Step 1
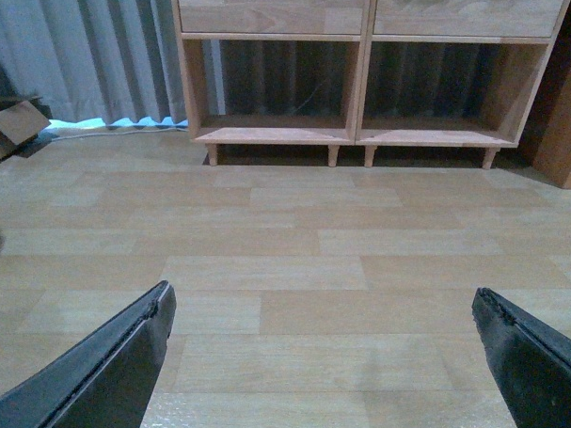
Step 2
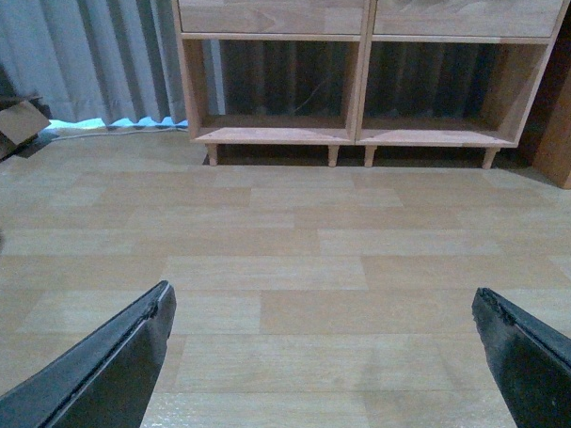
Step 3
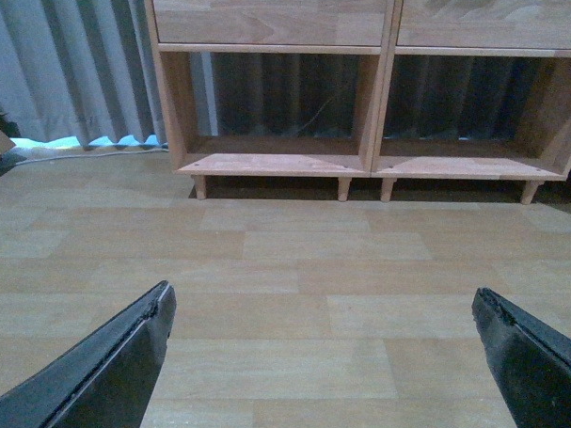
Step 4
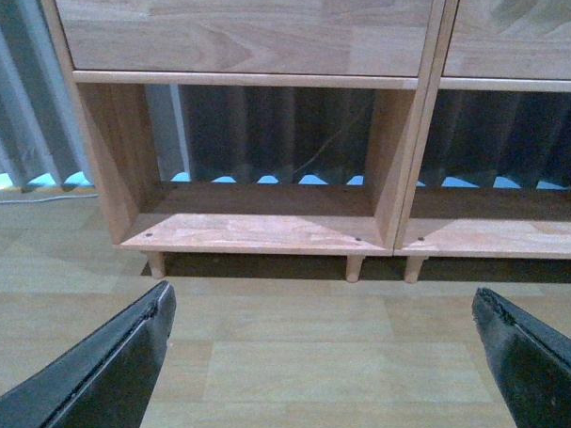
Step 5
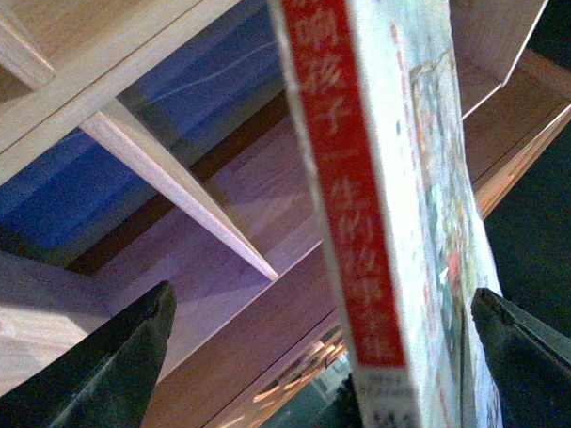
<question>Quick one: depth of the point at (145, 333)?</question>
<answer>Around 83 mm.</answer>
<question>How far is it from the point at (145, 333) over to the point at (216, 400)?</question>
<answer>It's about 831 mm.</answer>
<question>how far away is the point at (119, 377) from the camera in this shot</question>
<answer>I'd estimate 75 mm.</answer>
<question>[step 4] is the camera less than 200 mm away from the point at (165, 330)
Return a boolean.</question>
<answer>True</answer>
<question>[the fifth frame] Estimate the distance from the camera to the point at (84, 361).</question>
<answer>It's 69 mm away.</answer>
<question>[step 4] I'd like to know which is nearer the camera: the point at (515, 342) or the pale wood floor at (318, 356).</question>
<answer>The point at (515, 342) sits closer.</answer>
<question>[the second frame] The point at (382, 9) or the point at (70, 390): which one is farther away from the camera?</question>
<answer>The point at (382, 9) is more distant.</answer>
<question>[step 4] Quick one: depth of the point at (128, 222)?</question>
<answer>I'd estimate 833 mm.</answer>
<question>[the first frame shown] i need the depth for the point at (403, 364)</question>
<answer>685 mm or so.</answer>
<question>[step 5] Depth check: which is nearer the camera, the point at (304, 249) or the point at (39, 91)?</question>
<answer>Pretty sure it's the point at (39, 91).</answer>
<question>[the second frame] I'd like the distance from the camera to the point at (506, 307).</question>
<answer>Roughly 89 mm from the viewpoint.</answer>
